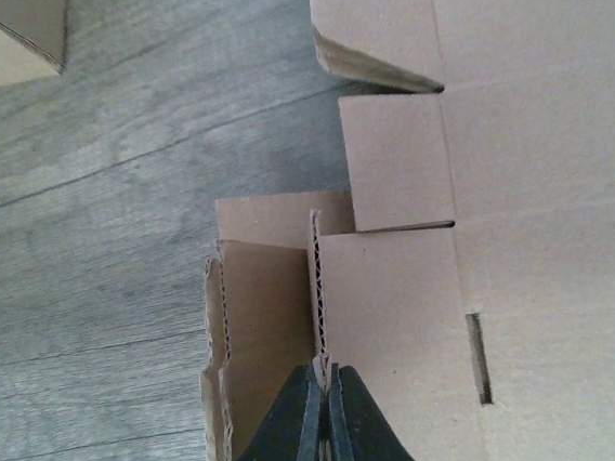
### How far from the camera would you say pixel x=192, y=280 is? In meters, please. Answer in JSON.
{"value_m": 0.18}

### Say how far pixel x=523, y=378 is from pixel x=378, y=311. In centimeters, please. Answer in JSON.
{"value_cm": 5}

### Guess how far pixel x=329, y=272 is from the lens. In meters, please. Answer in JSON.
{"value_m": 0.13}

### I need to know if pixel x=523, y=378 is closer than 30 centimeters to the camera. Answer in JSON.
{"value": true}

